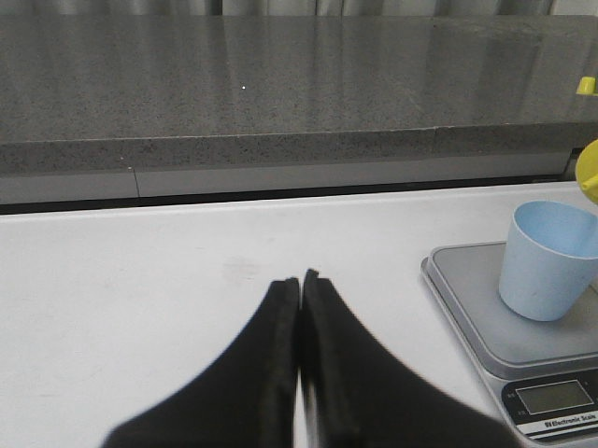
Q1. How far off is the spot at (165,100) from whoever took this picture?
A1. 62.3 cm

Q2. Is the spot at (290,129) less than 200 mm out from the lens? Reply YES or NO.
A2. NO

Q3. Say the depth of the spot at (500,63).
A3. 79.6 cm

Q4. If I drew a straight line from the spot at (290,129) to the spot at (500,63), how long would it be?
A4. 45.5 cm

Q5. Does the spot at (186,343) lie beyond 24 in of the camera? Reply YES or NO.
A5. NO

